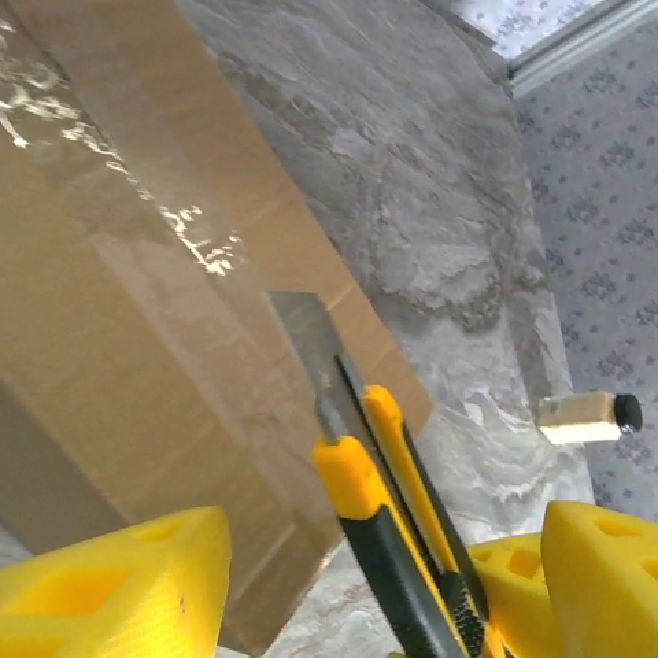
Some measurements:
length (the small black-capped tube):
11 centimetres
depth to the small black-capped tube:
59 centimetres
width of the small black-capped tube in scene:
5 centimetres
